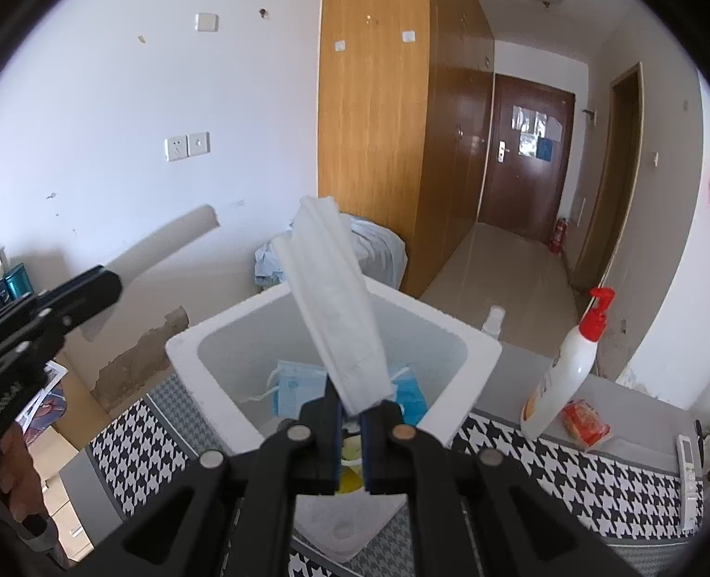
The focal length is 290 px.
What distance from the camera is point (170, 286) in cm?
94.2

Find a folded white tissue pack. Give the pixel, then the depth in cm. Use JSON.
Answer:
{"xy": [335, 303], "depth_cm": 11.3}

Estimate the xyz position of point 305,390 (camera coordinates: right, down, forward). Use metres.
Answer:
(-0.036, 0.075, 0.197)

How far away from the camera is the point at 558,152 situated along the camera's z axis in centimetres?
243.7

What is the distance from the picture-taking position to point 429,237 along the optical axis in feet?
5.321

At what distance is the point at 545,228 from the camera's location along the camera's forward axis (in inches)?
116.24

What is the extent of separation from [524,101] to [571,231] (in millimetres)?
1622

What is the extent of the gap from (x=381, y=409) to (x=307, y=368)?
0.130m

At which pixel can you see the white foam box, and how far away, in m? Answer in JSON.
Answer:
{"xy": [461, 387], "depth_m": 0.153}

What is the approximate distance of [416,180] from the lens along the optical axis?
122.5 cm

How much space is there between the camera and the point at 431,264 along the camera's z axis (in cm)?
187.4

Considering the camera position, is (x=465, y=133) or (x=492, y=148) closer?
(x=465, y=133)

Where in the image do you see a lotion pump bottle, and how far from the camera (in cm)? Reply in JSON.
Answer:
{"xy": [567, 378], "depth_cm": 21.9}

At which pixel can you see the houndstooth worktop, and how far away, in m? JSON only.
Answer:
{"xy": [558, 470], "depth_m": 0.220}

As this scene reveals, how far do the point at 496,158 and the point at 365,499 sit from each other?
3.736 metres

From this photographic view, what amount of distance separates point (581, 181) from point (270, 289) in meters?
3.577

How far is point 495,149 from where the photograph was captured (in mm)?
2882

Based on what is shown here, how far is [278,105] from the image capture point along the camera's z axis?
107.2 centimetres

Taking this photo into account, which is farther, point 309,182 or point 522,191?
point 522,191

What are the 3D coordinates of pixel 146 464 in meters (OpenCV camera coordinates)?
(-0.237, 0.197, 0.211)

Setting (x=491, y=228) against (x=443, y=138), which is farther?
(x=491, y=228)
